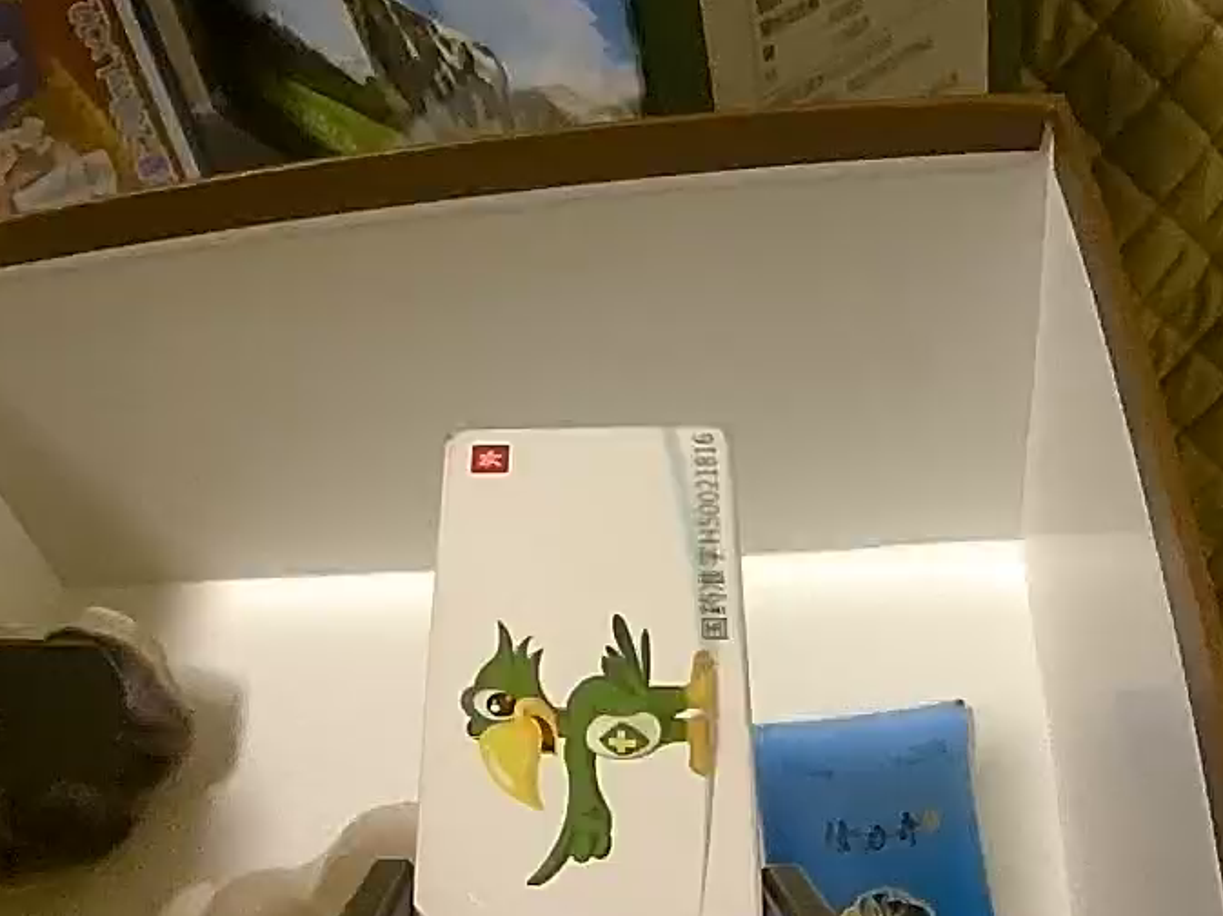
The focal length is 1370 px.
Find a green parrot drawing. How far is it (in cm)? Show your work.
Location: (613, 720)
Edge pixels: (488, 768), (715, 676)
Size in pixels = sqrt((715 - 488)^2 + (768 - 676)^2) = 245 px
True size: about 2.6 cm
Depth = focal length * true size / size in pixels = 1370 * 2.6 / 245 = 14.5 cm
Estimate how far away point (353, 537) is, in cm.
31.5
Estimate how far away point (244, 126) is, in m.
0.466
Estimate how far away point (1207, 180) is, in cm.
43.6
